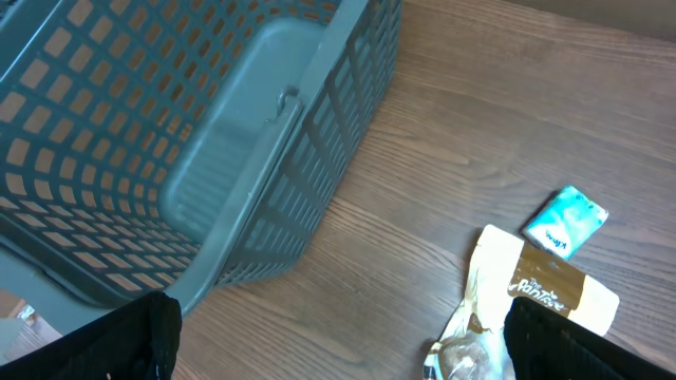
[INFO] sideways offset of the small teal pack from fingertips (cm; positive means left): -26
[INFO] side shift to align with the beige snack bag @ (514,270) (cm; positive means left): -19
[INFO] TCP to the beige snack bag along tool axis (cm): 21
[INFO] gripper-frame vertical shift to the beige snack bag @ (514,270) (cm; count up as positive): -16
